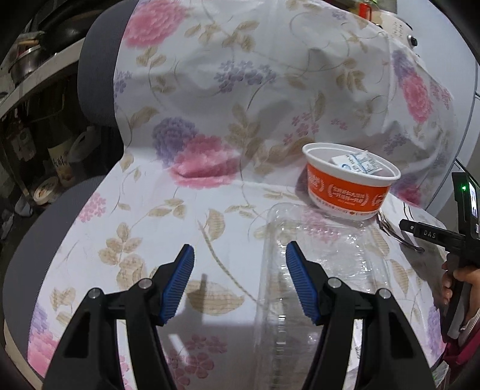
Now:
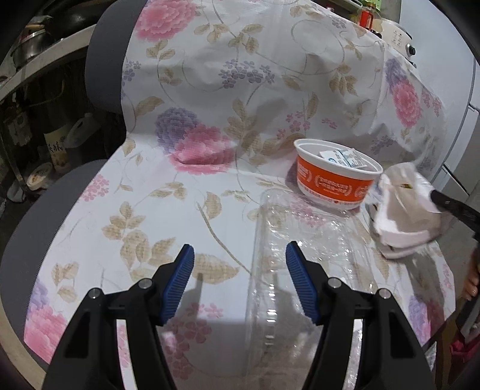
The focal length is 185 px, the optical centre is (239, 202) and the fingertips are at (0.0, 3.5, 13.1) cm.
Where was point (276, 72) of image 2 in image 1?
[277, 71]
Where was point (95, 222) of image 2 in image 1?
[91, 245]
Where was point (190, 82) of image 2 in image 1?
[184, 88]
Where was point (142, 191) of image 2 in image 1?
[140, 210]
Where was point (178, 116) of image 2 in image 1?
[175, 127]
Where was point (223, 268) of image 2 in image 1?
[227, 297]
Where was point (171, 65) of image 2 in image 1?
[163, 73]
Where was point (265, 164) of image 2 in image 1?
[273, 173]
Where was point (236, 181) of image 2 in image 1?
[241, 194]
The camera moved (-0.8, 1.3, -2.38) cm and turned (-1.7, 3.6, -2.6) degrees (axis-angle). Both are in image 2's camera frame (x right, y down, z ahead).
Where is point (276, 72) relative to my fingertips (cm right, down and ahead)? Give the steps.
Match in image 1: (277, 71)
Lens distortion: too large to triangulate
Depth: about 21.2 cm
Right of the camera: about 5.2 cm
Down from the camera: about -18.5 cm
Offset = (right, down, depth) - fingertips = (5.2, -18.5, 21.2) - (0.0, 3.5, 13.1) = (5.2, -22.0, 8.1) cm
Between the fingers? no
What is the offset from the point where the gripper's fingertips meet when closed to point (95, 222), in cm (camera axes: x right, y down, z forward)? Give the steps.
Match in image 1: (91, 245)
Lens distortion: too large to triangulate
Depth: about 17.3 cm
Right of the camera: about -17.4 cm
Down from the camera: about 2.4 cm
Offset = (right, down, depth) - fingertips = (-17.4, 2.4, 17.3) - (0.0, 3.5, 13.1) = (-17.4, -1.1, 4.2) cm
Between the fingers? no
